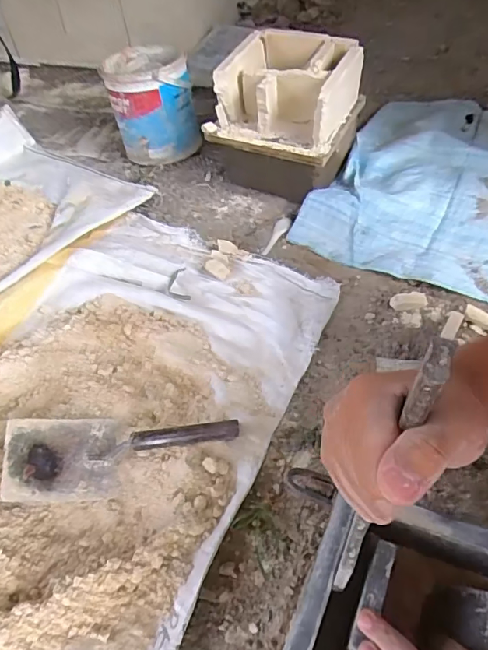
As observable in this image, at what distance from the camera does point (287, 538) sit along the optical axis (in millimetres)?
544

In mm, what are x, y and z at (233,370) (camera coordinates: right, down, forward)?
(-16, 68, 703)

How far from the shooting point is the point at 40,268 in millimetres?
833

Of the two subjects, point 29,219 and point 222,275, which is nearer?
point 222,275

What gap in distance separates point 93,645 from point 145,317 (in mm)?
440

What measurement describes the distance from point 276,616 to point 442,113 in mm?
1058

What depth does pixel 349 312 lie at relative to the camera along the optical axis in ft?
2.51

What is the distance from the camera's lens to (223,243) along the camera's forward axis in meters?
0.83

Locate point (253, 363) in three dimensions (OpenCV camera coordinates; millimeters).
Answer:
(14, 59, 710)

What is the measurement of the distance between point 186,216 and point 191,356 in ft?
1.11

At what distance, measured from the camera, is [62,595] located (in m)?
0.50

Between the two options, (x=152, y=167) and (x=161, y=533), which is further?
(x=152, y=167)

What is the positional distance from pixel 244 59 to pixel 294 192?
271mm

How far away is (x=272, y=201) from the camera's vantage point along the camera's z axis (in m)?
0.95

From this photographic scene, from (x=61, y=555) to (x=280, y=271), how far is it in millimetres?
507

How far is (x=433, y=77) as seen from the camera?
1.27m

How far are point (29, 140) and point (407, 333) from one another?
95.3 cm

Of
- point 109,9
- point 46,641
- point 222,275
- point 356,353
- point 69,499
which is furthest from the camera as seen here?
point 109,9

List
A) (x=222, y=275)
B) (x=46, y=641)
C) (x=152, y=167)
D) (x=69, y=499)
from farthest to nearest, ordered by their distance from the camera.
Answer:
(x=152, y=167) → (x=222, y=275) → (x=69, y=499) → (x=46, y=641)

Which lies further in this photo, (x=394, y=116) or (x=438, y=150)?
(x=394, y=116)

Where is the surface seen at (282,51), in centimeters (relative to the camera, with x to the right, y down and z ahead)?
(7.6, -52.7, 93.2)

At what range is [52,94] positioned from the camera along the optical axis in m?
1.35

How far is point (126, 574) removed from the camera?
0.52 meters
